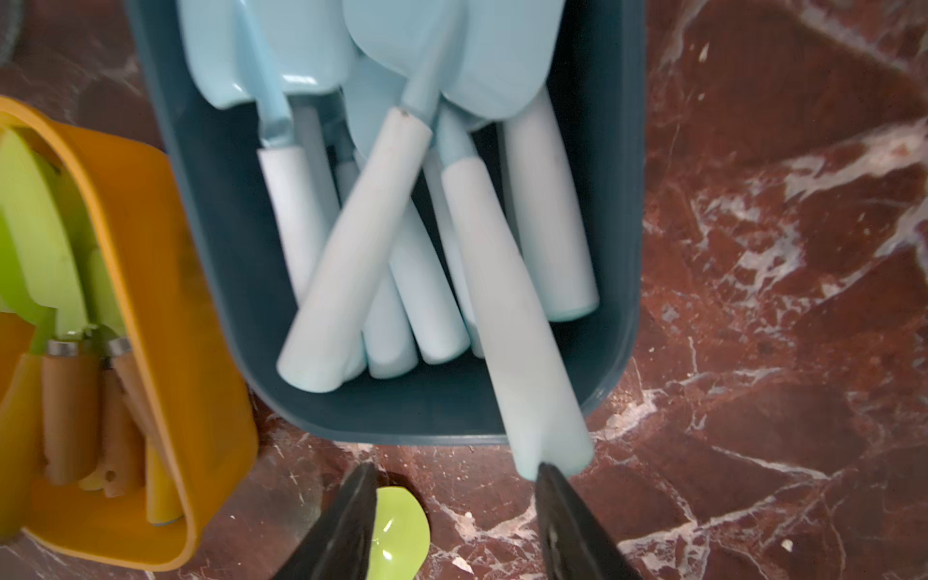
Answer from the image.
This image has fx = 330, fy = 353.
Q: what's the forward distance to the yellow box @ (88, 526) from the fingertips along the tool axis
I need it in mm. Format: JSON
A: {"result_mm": 66}
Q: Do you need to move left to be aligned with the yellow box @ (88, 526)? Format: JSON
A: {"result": true}
